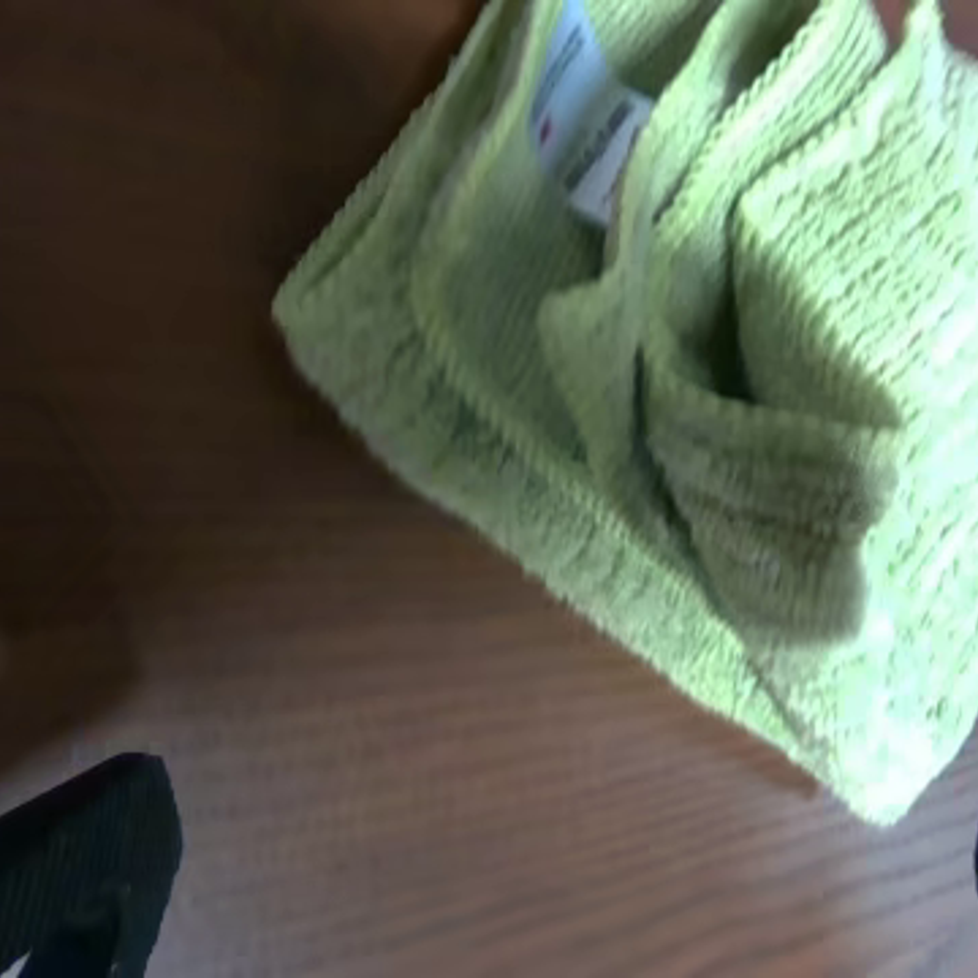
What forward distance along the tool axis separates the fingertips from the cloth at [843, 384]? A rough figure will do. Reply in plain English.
It's 32 mm.
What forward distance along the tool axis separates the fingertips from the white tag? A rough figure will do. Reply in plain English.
It's 74 mm.
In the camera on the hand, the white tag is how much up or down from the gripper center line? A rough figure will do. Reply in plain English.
Shift 65 mm up to line up.
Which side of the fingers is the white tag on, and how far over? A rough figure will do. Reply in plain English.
Looks like 4 mm right.
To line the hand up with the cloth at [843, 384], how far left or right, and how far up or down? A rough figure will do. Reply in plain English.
Needs 34 mm right and 36 mm up to point at the cloth at [843, 384].
